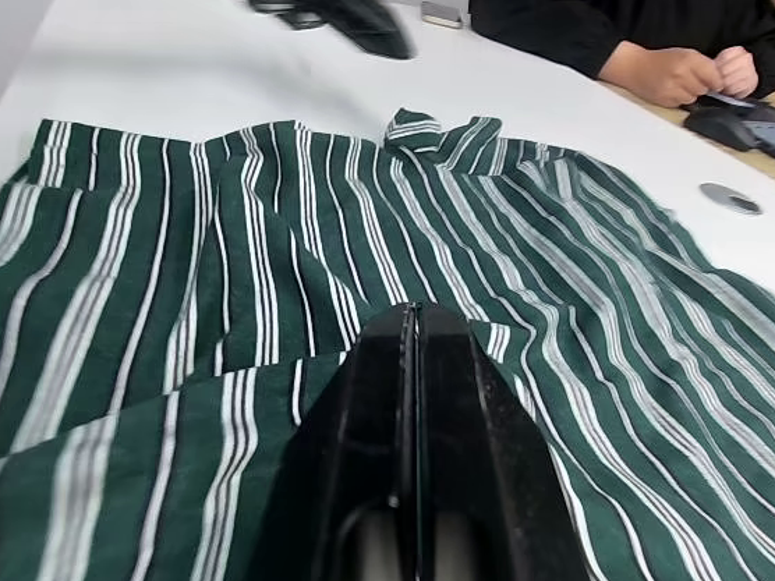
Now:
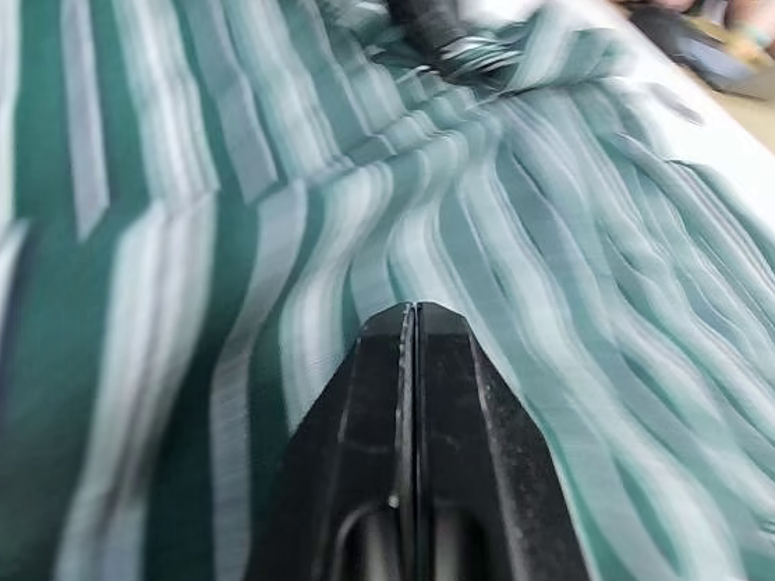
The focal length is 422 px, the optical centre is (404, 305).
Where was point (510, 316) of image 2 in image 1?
[561, 381]
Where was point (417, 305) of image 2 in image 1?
on the gripper
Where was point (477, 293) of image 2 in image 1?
[536, 366]
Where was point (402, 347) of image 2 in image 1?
on the gripper
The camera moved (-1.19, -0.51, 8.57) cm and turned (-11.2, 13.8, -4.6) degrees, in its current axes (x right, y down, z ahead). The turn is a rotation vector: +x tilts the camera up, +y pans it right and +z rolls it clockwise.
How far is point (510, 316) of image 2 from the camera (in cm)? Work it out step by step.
Match in image 1: (561, 381)
Lens distortion: small
Corrected for the turn = (561, 381) rotated by (11.2, -13.8, 4.6) degrees = (448, 303)
Shift in x = 448 − 510 = -62 px
Pixels from centre = 448 − 404 = 44 px
Depth = (focal length × move right − pixels from centre × move ahead) / shift = (422 × (-1.19) − 44 × 8.57) / (-62) = (-502.18 − 377.08) / (-62) = -879.26 / (-62) = 14.2 cm
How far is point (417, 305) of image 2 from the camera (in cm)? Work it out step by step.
Match in image 1: it moves with the camera, so can't triangulate
Depth ≈ 8.4 cm
